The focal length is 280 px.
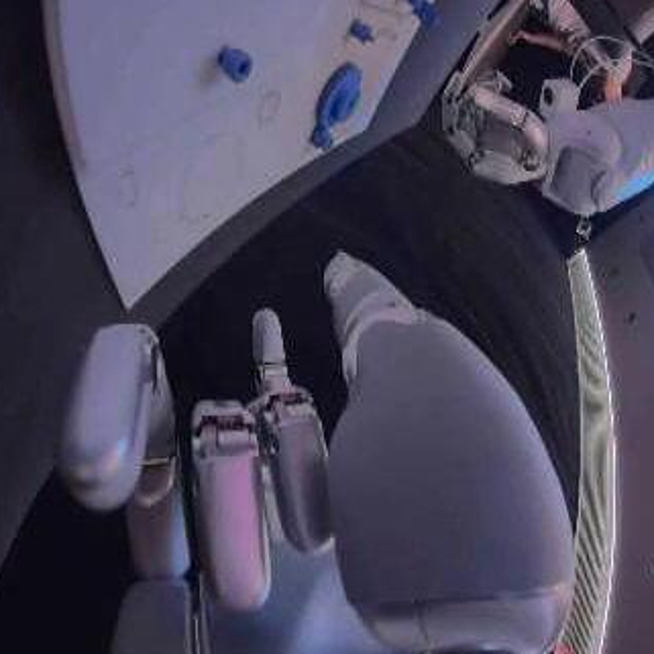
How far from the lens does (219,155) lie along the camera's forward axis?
0.600 ft

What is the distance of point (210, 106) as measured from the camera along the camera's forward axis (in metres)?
0.145

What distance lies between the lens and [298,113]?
9.13 inches

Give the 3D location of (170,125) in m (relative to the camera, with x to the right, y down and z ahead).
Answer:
(-0.088, -0.093, 0.127)

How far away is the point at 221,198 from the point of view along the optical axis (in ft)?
0.728

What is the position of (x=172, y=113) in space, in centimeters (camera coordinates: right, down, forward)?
(-8.4, -9.6, 12.3)

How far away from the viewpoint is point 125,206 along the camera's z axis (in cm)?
13.3

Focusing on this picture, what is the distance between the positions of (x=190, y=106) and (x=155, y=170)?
3.5cm

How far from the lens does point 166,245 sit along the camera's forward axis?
0.630 feet

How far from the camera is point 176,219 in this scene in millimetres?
185

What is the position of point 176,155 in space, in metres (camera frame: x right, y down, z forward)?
(-0.093, -0.087, 0.147)

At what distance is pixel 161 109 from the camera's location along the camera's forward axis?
4.53 inches

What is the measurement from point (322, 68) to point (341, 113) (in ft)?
0.176

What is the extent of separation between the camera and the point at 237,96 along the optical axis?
0.157 metres
